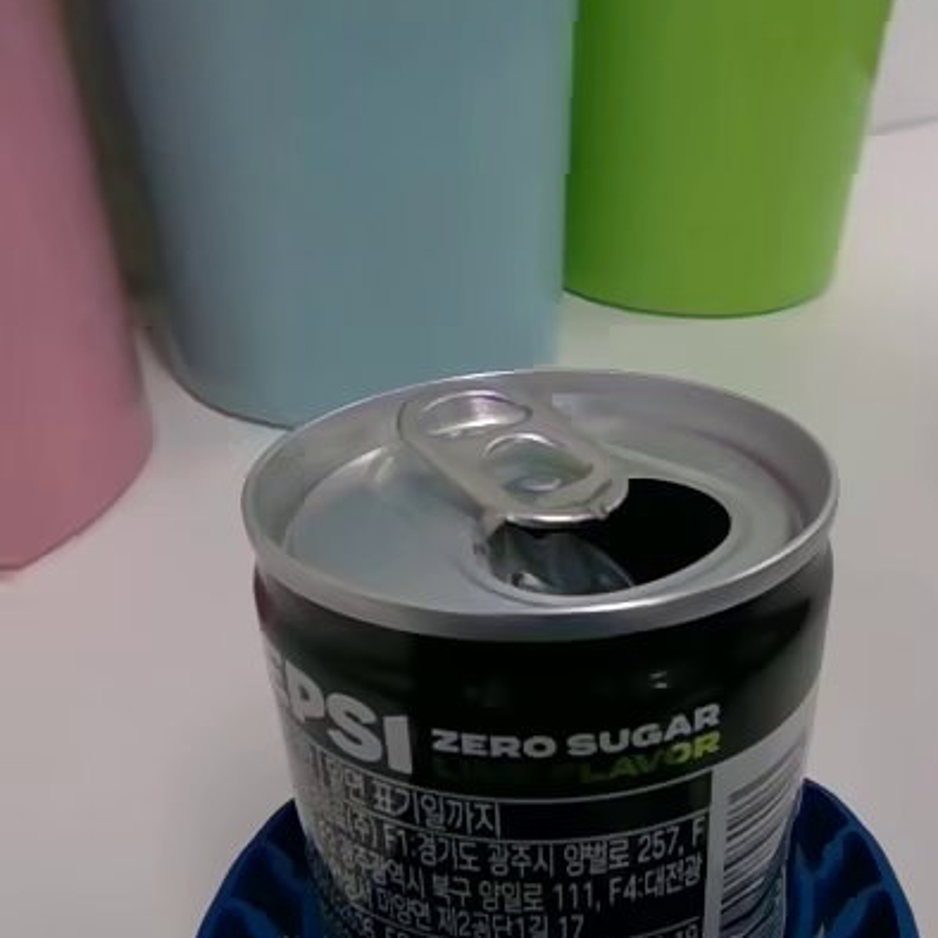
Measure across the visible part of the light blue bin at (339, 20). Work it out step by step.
Actual size ≈ 13.3 cm
Opposite edges: (124, 70), (570, 70)
Size in the image = 570 - 124 = 446 px
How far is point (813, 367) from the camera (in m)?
0.371
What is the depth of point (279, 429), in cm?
32.2
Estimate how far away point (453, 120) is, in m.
0.272
